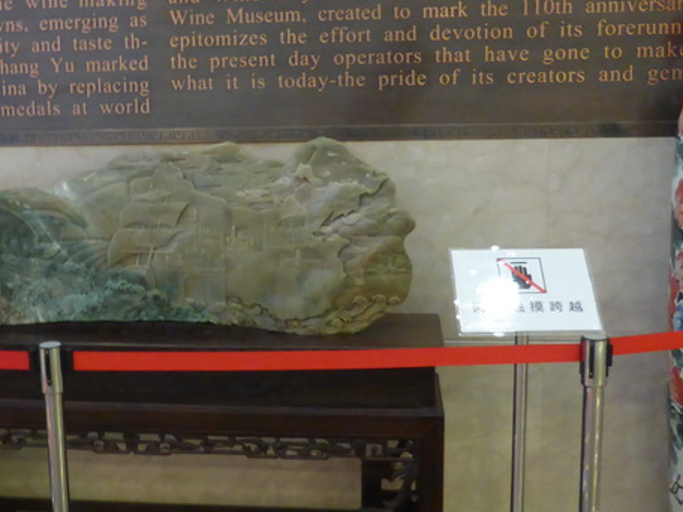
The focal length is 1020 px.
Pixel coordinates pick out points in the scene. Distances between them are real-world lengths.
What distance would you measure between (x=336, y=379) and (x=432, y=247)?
0.68m

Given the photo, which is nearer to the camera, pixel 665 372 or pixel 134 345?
pixel 134 345

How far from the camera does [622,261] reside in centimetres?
323

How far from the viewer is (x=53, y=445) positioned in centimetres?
225

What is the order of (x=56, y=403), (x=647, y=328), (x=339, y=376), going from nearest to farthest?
(x=56, y=403), (x=339, y=376), (x=647, y=328)

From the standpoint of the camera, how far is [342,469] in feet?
10.8

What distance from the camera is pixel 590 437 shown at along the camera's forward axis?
2.40m

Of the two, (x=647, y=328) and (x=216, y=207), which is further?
(x=647, y=328)

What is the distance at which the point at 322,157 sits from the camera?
116 inches

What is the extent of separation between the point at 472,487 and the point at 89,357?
1.54 m

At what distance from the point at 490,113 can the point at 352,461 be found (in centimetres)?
118

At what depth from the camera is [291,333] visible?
8.98 feet

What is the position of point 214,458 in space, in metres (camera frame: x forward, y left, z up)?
(3.30, 0.42, -0.66)

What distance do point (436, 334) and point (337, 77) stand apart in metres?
0.85

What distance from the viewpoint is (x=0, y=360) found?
2.31 m

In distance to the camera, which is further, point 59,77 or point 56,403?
point 59,77

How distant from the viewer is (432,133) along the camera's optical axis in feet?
10.3

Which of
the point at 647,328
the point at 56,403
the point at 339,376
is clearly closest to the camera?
the point at 56,403

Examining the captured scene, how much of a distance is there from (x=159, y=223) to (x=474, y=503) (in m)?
1.39

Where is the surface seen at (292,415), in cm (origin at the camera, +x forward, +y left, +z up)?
(270, 13, -42)

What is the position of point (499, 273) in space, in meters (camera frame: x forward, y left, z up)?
(2.52, -0.37, -0.04)

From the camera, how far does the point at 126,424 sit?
107 inches

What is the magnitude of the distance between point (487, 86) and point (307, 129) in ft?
1.78
